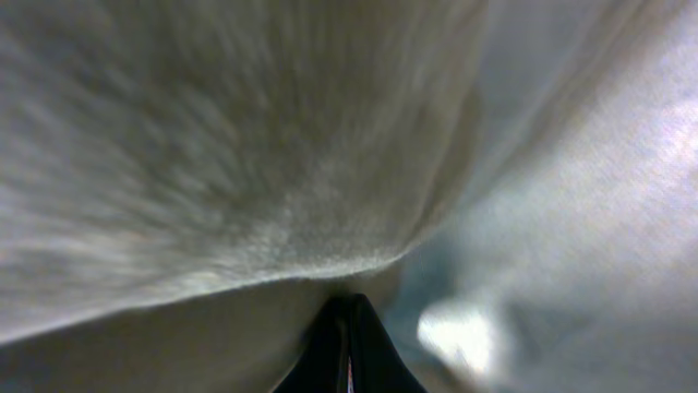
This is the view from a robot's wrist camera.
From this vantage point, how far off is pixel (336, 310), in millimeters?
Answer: 83 mm.
